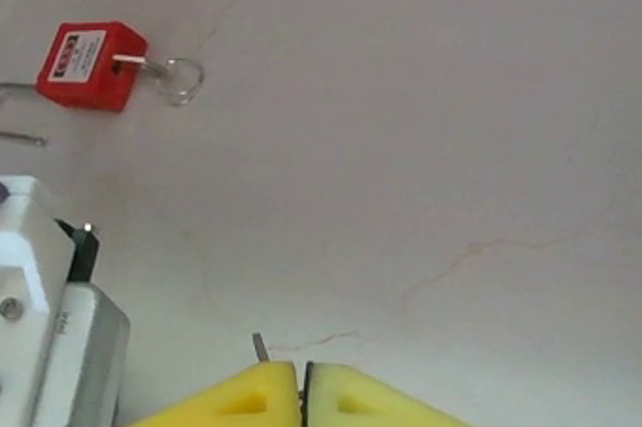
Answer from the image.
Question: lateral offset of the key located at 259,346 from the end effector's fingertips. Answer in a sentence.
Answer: It comes to 16 millimetres left.

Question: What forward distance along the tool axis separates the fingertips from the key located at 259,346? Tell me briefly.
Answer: Approximately 131 millimetres.

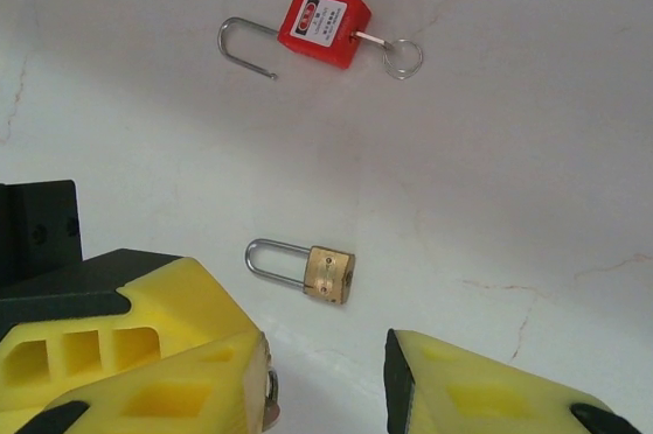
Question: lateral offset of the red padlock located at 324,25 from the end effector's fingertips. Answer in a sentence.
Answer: It comes to 2 millimetres left.

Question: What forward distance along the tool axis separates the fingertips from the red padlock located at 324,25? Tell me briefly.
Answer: Approximately 218 millimetres.

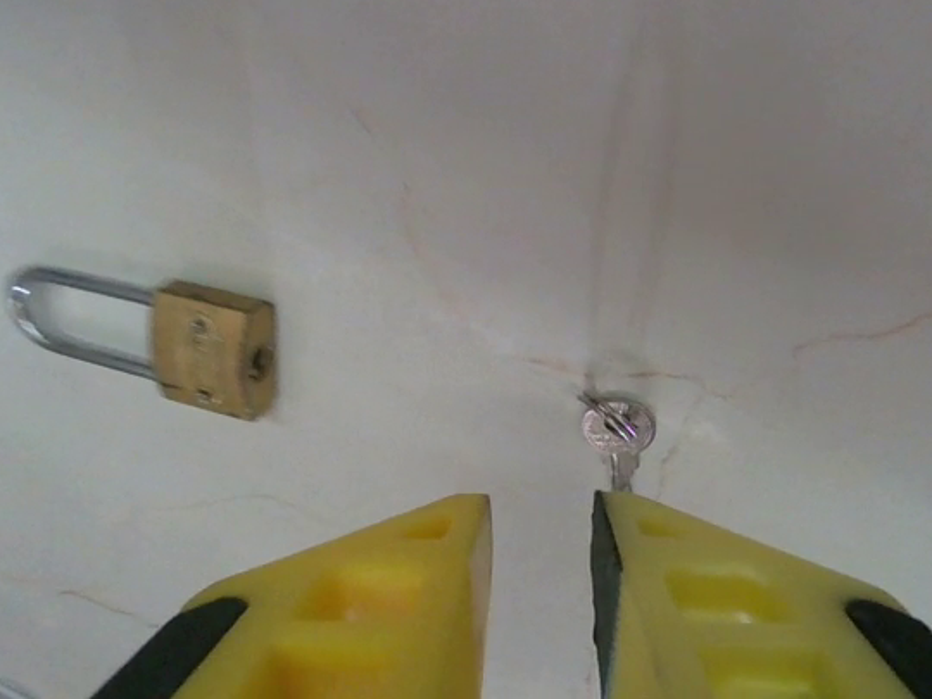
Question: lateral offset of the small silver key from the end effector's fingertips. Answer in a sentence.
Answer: It comes to 15 millimetres right.

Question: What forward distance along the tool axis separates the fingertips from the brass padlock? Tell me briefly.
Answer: Approximately 61 millimetres.

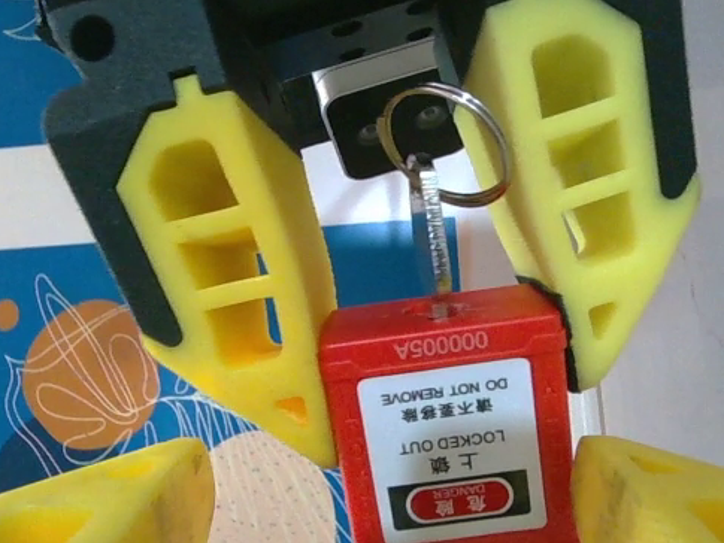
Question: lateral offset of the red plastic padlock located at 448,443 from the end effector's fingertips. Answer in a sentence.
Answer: It comes to 9 millimetres right.

